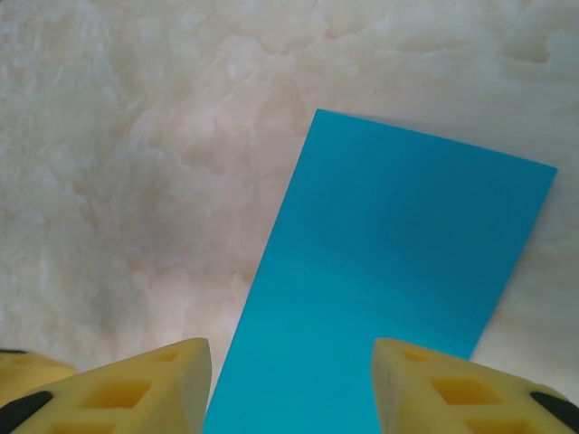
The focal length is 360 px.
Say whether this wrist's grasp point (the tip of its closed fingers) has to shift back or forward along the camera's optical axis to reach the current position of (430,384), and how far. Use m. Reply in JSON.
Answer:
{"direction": "back", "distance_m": 0.027}

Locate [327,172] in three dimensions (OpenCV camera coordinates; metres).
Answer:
(0.017, -0.021, 0.155)

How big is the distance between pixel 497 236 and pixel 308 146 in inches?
3.30

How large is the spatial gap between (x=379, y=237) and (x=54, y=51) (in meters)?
0.318

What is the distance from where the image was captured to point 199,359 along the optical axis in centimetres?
8.4

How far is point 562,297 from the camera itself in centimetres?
11.0

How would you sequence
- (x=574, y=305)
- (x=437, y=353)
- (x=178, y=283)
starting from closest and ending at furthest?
1. (x=437, y=353)
2. (x=574, y=305)
3. (x=178, y=283)

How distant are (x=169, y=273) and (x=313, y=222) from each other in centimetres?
9.8

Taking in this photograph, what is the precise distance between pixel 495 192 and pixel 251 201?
106mm

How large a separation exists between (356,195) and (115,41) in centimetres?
21.6

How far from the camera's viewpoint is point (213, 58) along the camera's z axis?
0.196 metres

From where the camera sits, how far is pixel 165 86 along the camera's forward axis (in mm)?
217

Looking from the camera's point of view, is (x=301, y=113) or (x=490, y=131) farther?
(x=301, y=113)

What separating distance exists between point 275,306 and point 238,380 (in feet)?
0.145

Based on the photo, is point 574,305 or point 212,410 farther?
point 212,410

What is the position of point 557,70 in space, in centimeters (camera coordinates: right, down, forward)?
(8.7, -4.9, 11.4)

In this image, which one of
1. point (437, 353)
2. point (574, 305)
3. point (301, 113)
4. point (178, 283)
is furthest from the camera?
point (178, 283)

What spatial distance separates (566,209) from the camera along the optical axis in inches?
4.37

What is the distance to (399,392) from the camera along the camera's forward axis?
7.2cm

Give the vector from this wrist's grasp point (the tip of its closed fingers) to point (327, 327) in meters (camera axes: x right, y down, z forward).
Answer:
(0.015, 0.010, 0.059)

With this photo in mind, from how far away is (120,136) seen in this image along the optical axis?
0.239 metres

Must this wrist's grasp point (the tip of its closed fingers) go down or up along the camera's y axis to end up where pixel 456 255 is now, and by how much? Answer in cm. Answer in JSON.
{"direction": "up", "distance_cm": 2.3}

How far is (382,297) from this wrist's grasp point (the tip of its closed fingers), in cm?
5.9

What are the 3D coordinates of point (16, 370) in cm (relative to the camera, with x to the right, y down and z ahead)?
(-12.1, 6.6, 15.6)

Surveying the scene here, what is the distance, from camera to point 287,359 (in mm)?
162

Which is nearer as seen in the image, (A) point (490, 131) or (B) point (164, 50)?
(A) point (490, 131)

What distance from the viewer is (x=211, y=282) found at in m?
0.189
